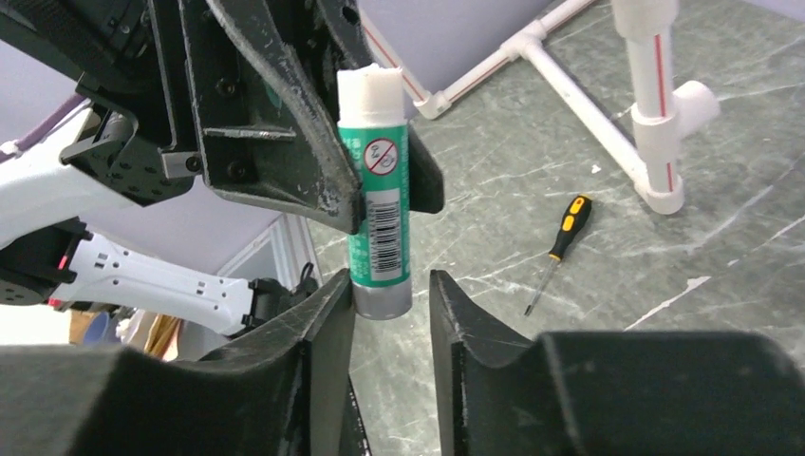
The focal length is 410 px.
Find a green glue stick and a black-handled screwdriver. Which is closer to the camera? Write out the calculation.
Green glue stick: pixel (373, 125), depth ≈ 10.9 cm
Black-handled screwdriver: pixel (577, 213), depth ≈ 48.3 cm
Compare the depths: 10.9 < 48.3
Answer: green glue stick
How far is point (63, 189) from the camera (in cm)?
28.2
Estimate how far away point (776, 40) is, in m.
0.471
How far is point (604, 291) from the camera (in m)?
0.453
